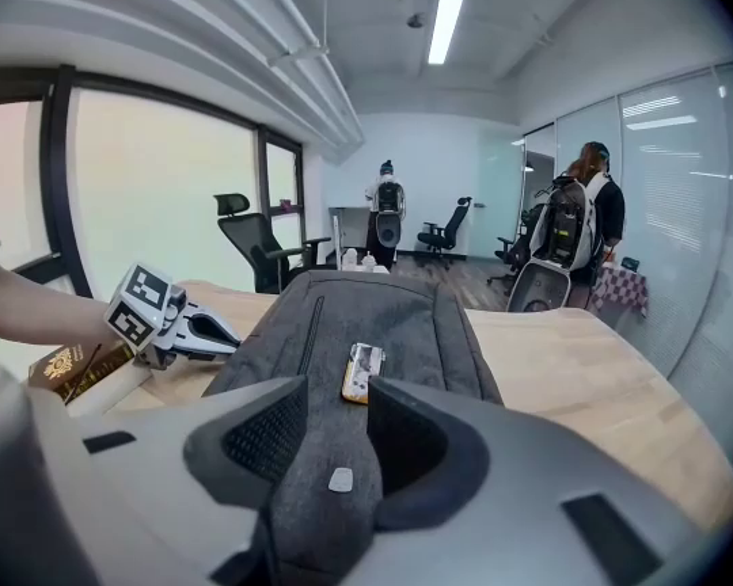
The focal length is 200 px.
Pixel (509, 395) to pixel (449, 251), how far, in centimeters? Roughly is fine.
Just about 349 centimeters.
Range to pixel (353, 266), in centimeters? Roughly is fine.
I'd say 156 centimeters.
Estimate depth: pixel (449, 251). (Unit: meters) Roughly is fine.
About 3.42 meters.
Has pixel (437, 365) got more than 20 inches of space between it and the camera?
no
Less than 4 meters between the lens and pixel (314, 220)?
yes
